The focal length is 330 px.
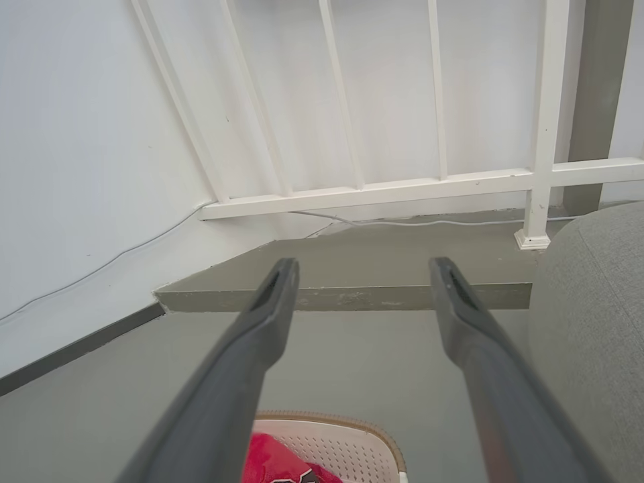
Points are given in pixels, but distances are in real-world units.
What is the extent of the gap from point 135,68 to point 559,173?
0.94 metres

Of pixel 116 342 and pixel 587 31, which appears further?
pixel 116 342

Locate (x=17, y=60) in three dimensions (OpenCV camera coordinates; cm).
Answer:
(-59.7, -35.5, 65.6)

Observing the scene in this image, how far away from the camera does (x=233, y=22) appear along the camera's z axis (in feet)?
2.10

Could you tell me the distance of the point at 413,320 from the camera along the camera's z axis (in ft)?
2.33

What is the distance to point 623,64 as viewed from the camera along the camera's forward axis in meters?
0.63

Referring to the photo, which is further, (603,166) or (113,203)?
(113,203)

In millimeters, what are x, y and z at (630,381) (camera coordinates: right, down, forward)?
(233, 106, 220)

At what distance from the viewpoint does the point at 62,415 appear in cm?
74.2

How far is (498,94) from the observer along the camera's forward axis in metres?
0.79

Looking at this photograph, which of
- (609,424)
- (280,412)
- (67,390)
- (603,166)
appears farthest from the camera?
(67,390)

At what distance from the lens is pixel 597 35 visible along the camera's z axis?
0.64m

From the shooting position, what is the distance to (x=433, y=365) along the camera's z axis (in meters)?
0.60

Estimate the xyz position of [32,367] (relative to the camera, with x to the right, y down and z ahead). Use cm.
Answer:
(-74.2, 32.5, 87.5)

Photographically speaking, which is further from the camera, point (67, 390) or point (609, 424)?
point (67, 390)

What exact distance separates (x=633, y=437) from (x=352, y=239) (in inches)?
30.24

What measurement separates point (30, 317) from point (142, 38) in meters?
0.71

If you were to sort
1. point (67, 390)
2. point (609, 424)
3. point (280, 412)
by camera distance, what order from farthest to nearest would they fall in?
1. point (67, 390)
2. point (280, 412)
3. point (609, 424)

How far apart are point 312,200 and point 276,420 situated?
0.50m

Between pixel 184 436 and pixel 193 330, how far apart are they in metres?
0.91

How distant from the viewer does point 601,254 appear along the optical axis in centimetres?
30.8

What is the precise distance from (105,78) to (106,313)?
0.59 metres

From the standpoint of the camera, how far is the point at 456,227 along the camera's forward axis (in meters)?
0.86
